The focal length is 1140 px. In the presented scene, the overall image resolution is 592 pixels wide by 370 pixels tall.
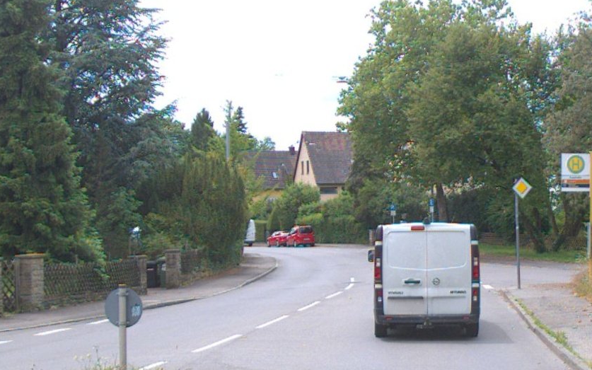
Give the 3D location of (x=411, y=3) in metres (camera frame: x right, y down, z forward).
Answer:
(6.98, -10.47, 69.46)

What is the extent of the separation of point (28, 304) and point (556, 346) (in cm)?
1663

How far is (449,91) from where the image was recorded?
58.2 meters

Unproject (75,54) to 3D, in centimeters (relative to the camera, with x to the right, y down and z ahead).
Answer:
(-833, -470, 4527)

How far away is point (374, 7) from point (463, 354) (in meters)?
60.2

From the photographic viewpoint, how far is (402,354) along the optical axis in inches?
654

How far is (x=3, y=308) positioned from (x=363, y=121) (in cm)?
4669

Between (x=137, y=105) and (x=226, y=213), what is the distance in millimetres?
5413

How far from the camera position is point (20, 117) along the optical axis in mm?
33218

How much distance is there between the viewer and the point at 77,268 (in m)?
32.3

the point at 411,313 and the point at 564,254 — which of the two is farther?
the point at 564,254

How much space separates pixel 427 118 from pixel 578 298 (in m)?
32.0

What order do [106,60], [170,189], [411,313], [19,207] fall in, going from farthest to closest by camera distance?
[170,189], [106,60], [19,207], [411,313]

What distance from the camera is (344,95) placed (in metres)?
75.5

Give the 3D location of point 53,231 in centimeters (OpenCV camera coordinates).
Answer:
(-672, 127, 3299)

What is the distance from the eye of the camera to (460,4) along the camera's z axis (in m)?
70.5

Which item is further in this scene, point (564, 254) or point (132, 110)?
point (564, 254)

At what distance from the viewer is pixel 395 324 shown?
19.0 metres

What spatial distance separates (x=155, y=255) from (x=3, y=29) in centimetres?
1354

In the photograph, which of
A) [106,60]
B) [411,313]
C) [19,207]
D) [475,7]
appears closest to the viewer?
[411,313]

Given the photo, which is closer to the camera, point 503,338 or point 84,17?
point 503,338

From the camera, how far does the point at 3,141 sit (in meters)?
33.3

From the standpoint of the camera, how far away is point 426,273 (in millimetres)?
18752
